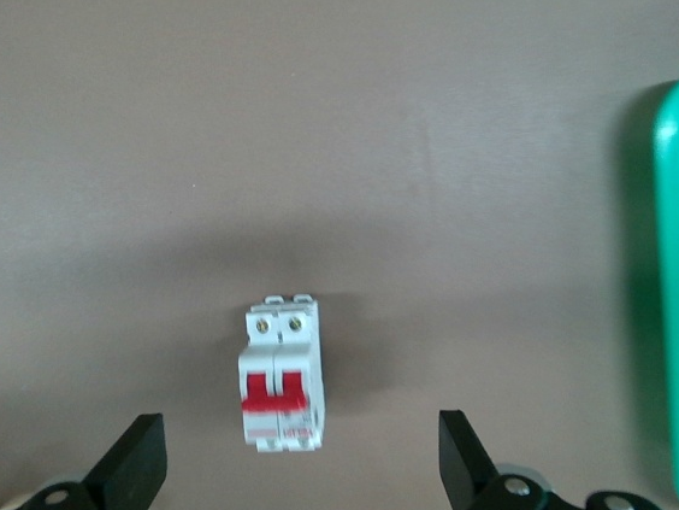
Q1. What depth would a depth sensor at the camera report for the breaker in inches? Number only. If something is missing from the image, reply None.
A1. 8.9

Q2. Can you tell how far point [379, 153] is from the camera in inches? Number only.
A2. 10.9

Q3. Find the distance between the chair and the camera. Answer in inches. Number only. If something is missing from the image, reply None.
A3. None

